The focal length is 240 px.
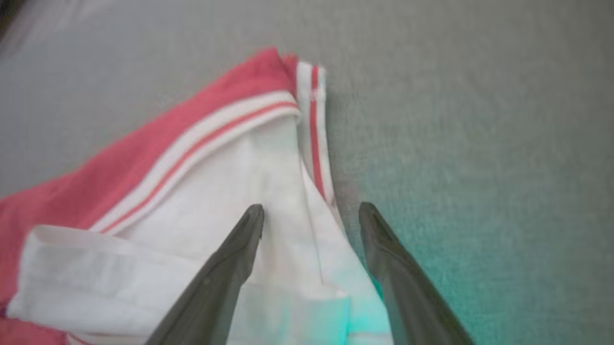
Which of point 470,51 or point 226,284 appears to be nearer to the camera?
point 226,284

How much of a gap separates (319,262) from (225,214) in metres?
0.050

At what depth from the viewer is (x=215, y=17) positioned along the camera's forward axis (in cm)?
17.5

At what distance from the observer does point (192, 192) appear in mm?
117

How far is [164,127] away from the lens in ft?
0.399

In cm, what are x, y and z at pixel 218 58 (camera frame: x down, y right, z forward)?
(-8.9, -5.9, 15.7)

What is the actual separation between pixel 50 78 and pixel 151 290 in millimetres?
265

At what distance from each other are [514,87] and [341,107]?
82mm

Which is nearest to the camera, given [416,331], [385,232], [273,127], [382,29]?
[416,331]

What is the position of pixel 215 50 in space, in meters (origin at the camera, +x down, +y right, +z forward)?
(-0.098, -0.063, 0.161)

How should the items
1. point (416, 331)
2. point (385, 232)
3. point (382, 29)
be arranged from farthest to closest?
point (382, 29) > point (385, 232) > point (416, 331)

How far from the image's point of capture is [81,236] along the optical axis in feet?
0.344

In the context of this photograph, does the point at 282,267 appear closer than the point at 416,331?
No

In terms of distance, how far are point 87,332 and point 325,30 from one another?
19.8 centimetres

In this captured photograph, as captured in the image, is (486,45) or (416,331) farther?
(486,45)

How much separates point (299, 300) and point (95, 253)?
89 mm

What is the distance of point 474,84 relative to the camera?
0.112 m

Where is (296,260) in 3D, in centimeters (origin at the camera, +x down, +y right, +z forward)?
(2.9, -0.5, 10.1)

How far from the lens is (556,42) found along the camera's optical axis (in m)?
0.110

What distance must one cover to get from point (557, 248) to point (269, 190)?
0.392 ft

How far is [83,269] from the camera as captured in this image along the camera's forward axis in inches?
3.77

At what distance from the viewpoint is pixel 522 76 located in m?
0.108

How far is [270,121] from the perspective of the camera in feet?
0.363
